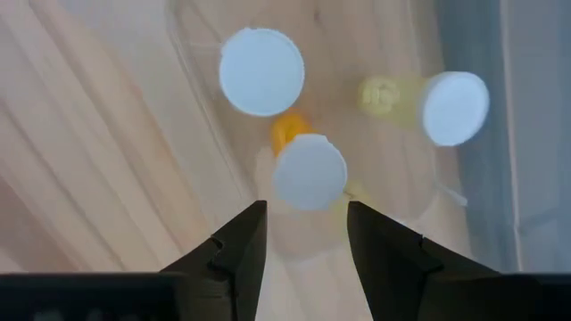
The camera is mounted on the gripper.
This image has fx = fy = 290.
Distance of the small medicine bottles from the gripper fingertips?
16 millimetres
